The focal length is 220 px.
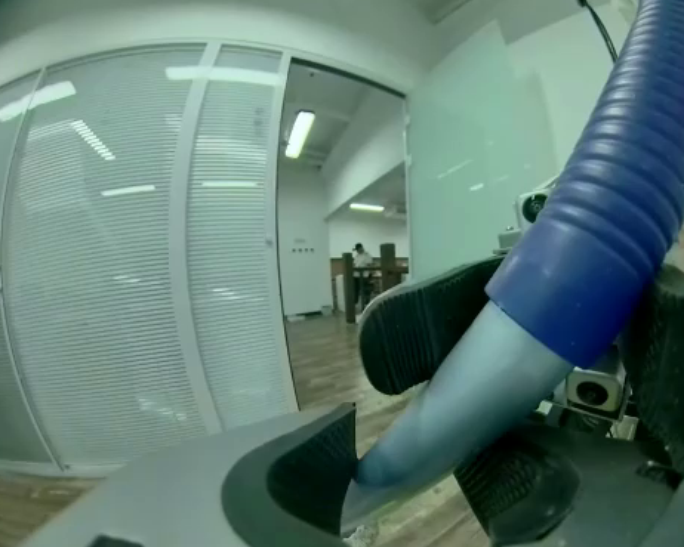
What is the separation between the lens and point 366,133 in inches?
121.61

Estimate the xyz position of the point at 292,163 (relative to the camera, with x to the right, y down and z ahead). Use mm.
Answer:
(-1196, -2501, 5017)

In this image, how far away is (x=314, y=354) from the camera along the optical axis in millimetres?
2728

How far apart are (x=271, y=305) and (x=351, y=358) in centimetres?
158.6

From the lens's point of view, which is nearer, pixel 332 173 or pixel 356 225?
pixel 332 173

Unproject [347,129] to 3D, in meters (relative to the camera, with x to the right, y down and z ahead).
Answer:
(-0.011, -2.584, 3.743)

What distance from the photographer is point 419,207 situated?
143.2cm

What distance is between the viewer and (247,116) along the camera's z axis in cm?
111.8

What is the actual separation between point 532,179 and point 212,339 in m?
1.659

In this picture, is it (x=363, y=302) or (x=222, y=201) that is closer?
(x=222, y=201)

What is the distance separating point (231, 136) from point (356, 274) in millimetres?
3436

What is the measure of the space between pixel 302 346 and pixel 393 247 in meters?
1.824

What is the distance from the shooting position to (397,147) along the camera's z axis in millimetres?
2394

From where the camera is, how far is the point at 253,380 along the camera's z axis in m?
1.137

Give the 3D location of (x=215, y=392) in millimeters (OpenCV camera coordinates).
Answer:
(-698, 601, 1068)

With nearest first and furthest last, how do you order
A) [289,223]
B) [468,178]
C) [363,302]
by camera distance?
[468,178]
[363,302]
[289,223]

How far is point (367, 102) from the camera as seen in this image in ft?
9.801

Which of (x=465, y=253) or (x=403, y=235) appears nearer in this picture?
(x=465, y=253)

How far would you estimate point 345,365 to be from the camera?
226.9 centimetres

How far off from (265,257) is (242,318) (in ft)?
1.078

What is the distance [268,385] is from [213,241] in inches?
31.18

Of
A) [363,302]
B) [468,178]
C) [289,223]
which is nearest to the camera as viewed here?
[468,178]

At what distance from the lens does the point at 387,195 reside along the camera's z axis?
4.729 m
